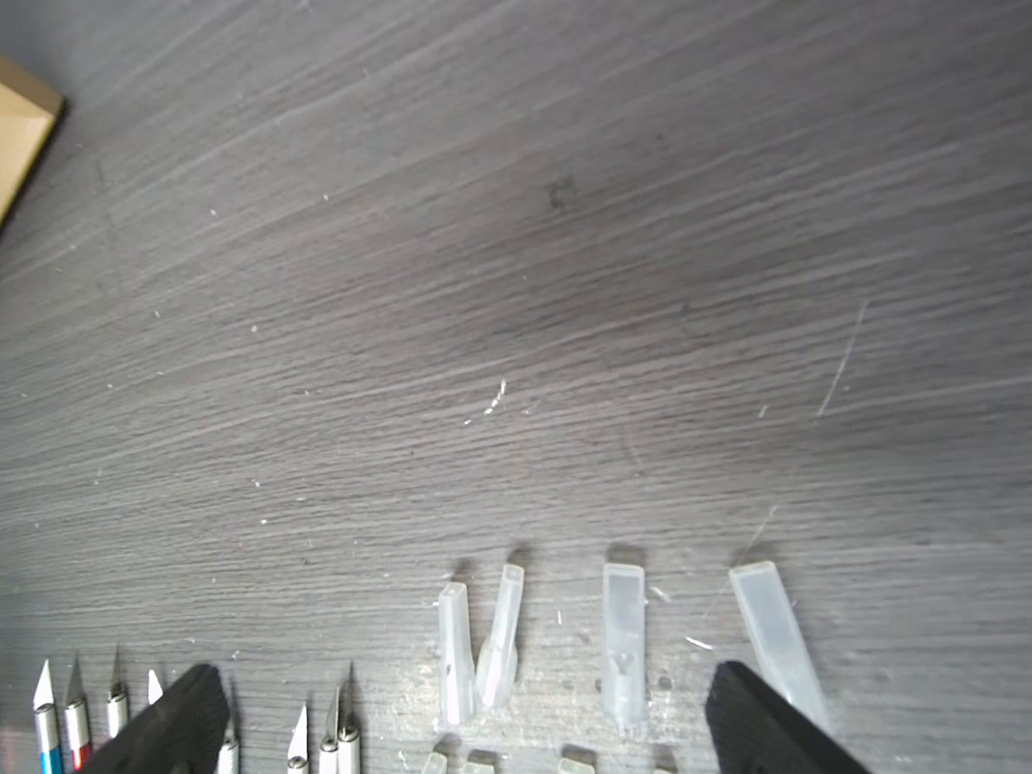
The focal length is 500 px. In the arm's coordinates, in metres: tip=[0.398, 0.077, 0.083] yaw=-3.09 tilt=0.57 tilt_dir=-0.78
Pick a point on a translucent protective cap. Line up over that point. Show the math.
Translucent protective cap: at (498, 650)
Where the gripper would land: (567, 561)
Gap right in the image ≈ -0.022 m
Gap up in the image ≈ -0.030 m
Image right, in the arm's axes = (cos(yaw), sin(yaw)) = (cos(-3.09), sin(-3.09)) = (-0.999, -0.052)
Image up, in the arm's axes = (-sin(yaw), cos(yaw)) = (0.052, -0.999)
Move = gap right × image right + gap up × image up = -0.022 × (-0.999, -0.052) + (-0.030) × (0.052, -0.999) = (0.020, 0.031) m
New position = tip + move = (0.398, 0.077) + (0.020, 0.031) = (0.418, 0.108) m
Length of the move = √(0.020² + 0.031²) = 0.037 m
Lined up already (within 0.02 m)? 0.037 ≥ 0.02, so no
